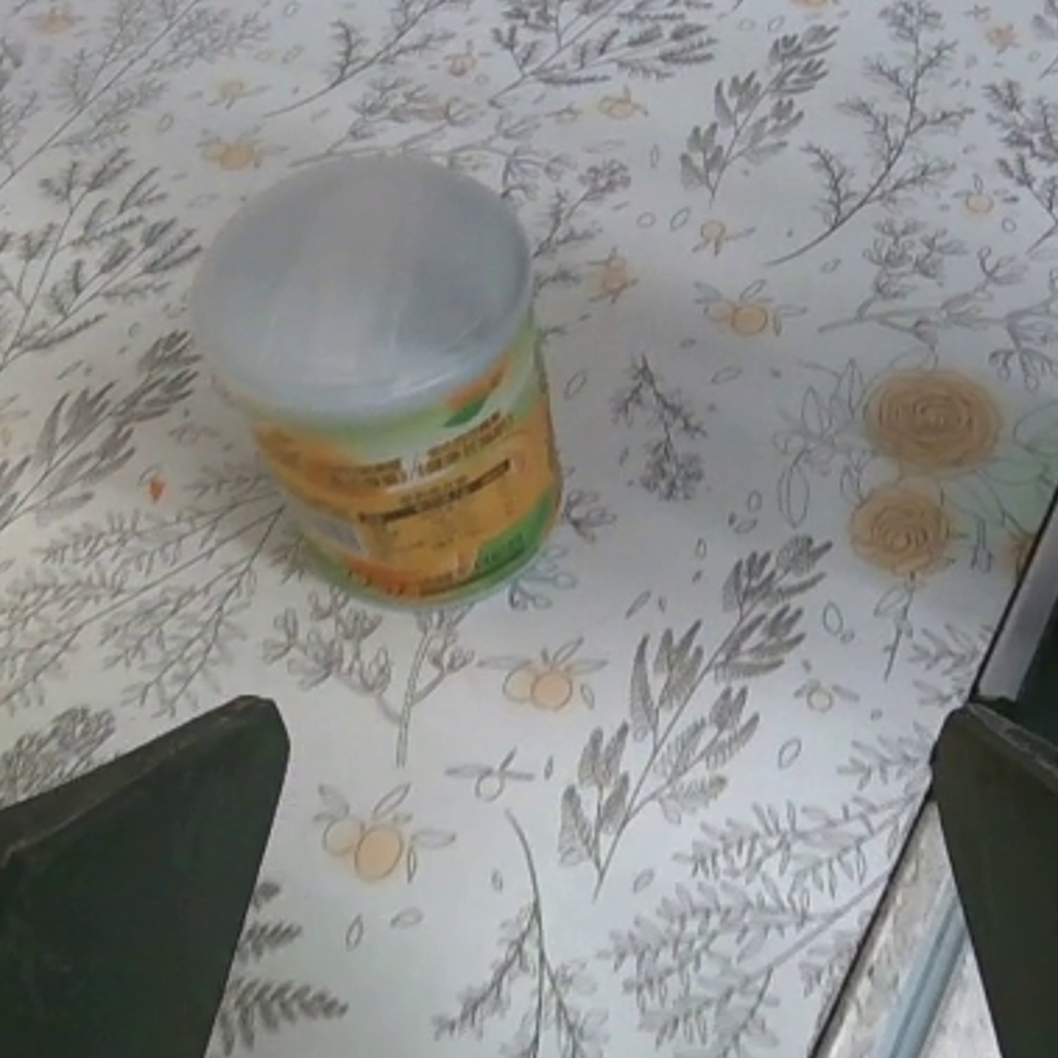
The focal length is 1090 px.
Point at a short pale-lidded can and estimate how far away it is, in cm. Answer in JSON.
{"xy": [367, 325], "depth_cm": 22.9}
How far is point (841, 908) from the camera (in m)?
0.25
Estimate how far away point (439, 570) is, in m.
0.28
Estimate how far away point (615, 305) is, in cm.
34.5
